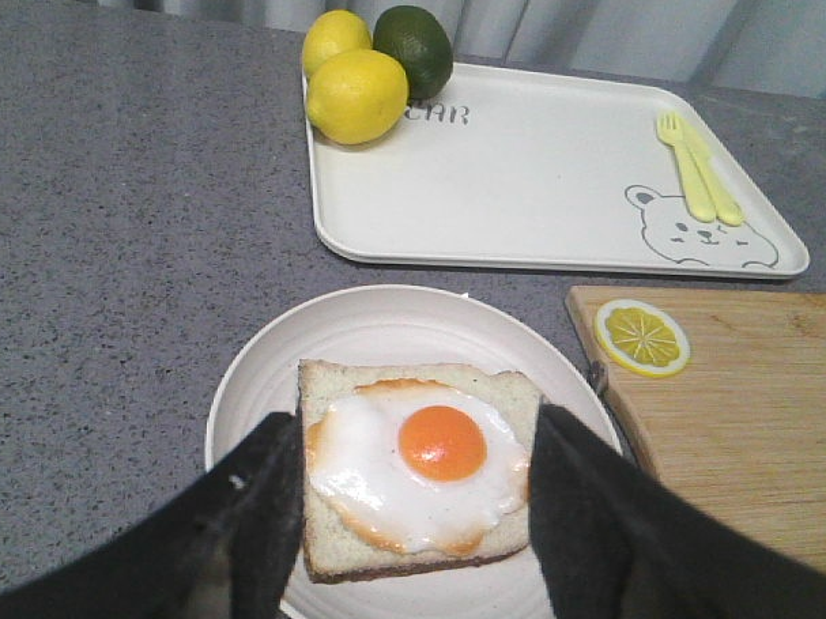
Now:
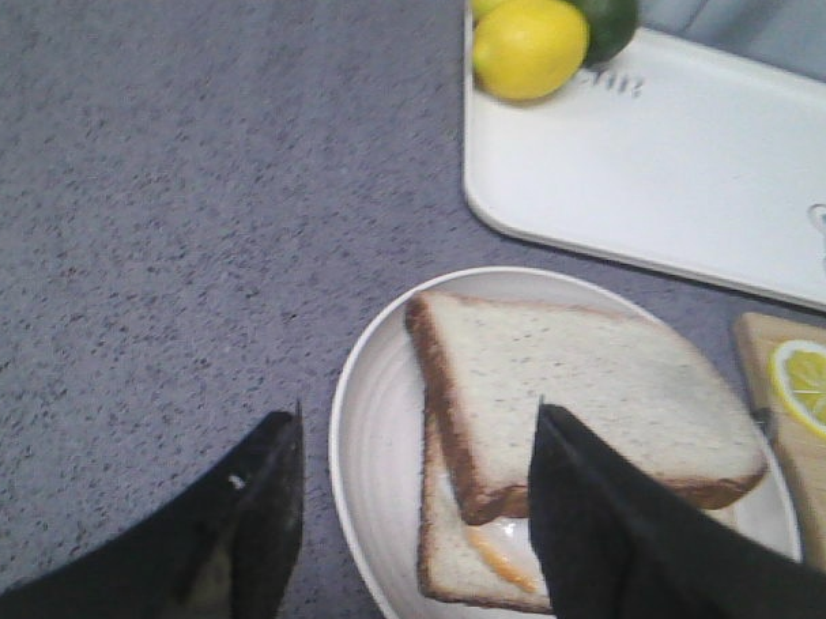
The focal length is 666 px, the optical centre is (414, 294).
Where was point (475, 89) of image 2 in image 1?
[316, 140]
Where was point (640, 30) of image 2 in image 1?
[457, 65]
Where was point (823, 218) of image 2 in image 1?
[638, 196]
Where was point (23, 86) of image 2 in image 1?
out of view
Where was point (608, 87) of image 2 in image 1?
[440, 119]
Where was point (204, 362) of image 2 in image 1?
[87, 429]
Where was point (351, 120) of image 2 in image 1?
[204, 188]
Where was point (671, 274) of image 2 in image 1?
[510, 269]
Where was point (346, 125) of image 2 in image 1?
[200, 194]
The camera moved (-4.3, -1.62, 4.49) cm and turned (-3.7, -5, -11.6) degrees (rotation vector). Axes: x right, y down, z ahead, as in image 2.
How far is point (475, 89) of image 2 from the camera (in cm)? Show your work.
Same point in image 1: (316, 140)
Lens distortion: small
Corrected for the turn = (316, 140) rotated by (3.7, 5, 11.6) degrees = (411, 84)
Parallax in x = 411 - 475 = -64 px
Pixels from centre = 411 - 414 = -3 px
Depth = (focal length * move right - pixels from centre * move ahead) / parallax = (666 * (-4.3) - (-3) * 4.49) / (-64) = (-2863.8 - (-13.47)) / (-64) = -2850.33 / (-64) = 44.5 cm
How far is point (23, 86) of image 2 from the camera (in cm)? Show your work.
Same point in image 1: out of view, so can't triangulate
Depth by eye ~ 35.1 cm
